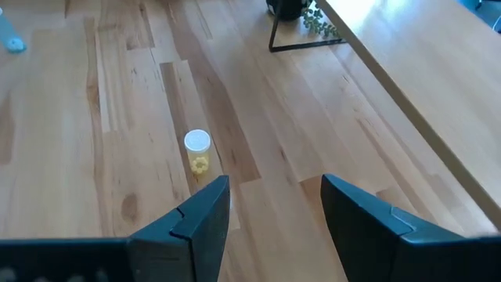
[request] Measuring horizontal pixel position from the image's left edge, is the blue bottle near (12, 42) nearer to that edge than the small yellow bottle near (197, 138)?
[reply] yes
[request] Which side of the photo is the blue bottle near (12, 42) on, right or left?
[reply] left
